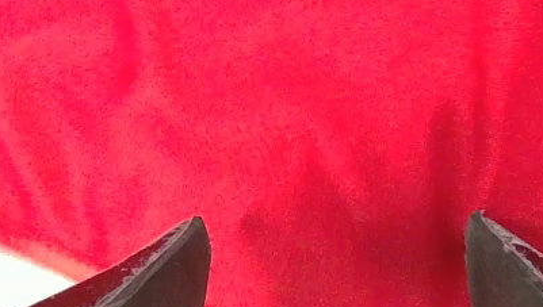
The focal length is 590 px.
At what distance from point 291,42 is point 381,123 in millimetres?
34

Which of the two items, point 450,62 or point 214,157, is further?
point 214,157

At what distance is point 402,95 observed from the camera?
15.4cm

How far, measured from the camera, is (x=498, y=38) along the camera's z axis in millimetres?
145

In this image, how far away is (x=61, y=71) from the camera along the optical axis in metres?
0.188

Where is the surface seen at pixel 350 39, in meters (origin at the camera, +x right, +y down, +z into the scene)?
(0.022, -0.031, 0.158)

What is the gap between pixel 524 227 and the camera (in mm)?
144

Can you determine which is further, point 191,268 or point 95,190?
point 95,190

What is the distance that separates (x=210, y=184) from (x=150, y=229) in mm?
24

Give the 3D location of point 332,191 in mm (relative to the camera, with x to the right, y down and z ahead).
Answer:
(17, 11, 161)

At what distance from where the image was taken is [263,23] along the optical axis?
16.6cm

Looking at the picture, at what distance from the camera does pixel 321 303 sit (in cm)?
16.2

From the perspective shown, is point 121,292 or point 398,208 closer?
point 121,292

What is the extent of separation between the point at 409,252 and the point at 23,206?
12.2cm

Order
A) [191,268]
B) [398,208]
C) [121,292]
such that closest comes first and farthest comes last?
[121,292]
[191,268]
[398,208]

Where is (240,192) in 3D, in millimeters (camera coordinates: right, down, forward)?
(-8, 11, 170)

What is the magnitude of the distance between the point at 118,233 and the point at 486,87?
0.380 ft

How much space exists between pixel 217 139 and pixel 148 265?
0.066 metres

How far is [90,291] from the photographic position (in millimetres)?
101

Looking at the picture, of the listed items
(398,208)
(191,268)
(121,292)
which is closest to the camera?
(121,292)

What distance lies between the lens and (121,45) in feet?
0.594

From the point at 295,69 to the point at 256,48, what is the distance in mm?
13

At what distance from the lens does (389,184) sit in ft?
0.511
